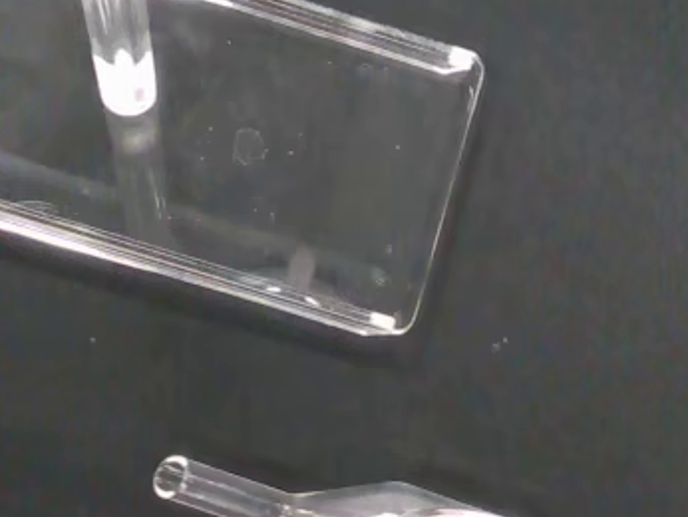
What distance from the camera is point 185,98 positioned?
14.56 inches

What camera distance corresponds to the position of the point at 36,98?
365 mm

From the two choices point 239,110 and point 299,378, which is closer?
point 299,378

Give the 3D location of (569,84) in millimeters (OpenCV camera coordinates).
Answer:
(72, -56, 387)

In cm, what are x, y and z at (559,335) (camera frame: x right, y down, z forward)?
(6.4, 2.3, 35.7)

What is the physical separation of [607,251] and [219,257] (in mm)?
117

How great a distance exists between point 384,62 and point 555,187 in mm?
67

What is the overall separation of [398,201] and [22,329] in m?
0.114

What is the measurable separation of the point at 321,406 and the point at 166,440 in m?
0.043

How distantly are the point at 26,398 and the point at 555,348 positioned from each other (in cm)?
15.0

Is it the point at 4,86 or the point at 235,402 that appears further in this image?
the point at 4,86

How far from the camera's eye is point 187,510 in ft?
1.077

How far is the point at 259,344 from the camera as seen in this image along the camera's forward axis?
346mm

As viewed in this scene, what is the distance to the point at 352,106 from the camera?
37.5cm

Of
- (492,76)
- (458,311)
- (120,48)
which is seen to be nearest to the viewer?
(120,48)

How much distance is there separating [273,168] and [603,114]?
0.352 feet

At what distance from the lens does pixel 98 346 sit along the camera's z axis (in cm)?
34.2

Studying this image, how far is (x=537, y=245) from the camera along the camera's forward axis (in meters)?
0.366

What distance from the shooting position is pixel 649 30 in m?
0.397

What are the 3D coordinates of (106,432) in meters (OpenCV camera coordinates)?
(-0.064, 0.047, 0.334)

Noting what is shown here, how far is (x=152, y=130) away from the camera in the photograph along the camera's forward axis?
1.197 ft

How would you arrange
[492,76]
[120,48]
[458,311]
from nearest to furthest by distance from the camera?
1. [120,48]
2. [458,311]
3. [492,76]
